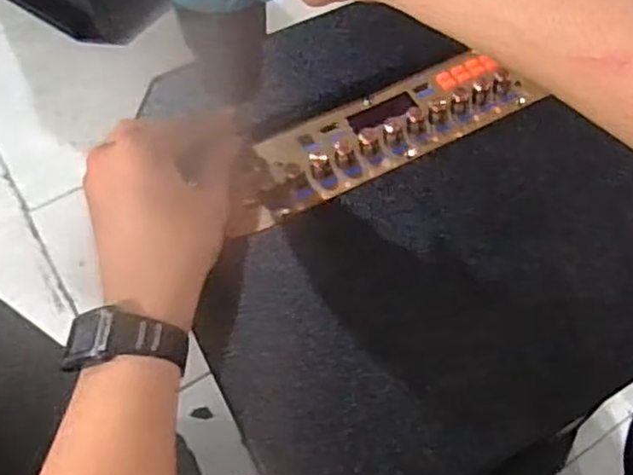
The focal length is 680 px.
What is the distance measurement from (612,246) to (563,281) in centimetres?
4.4

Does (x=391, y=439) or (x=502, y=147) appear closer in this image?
(x=391, y=439)

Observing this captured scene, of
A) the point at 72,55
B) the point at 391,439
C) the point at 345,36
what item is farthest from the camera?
the point at 72,55

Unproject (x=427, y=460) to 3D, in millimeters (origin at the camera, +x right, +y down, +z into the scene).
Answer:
(64, 124, 376)

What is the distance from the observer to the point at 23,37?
1340 millimetres

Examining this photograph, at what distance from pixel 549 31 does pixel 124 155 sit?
260mm

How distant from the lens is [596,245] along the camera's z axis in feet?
1.374

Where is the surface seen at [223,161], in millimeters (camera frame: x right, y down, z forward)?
(-58, -51, 468)

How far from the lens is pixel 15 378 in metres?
0.485

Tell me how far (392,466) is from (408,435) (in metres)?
0.018

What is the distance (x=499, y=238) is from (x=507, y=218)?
0.056 ft

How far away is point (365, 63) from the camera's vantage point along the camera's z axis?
52.1 centimetres

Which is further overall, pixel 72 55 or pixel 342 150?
pixel 72 55

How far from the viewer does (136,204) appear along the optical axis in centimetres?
40.3

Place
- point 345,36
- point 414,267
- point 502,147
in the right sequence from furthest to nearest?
point 345,36
point 502,147
point 414,267

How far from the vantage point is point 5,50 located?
4.335 feet

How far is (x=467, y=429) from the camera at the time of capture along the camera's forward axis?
14.99 inches

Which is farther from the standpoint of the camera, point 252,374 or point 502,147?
point 502,147

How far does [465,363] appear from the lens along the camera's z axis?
396 mm

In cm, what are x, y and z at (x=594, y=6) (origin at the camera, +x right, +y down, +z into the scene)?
(9.5, -7.9, 21.8)

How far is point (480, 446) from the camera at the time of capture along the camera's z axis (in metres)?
0.377

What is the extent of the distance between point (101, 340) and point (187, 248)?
0.070 metres

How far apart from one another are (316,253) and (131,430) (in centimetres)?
15.1
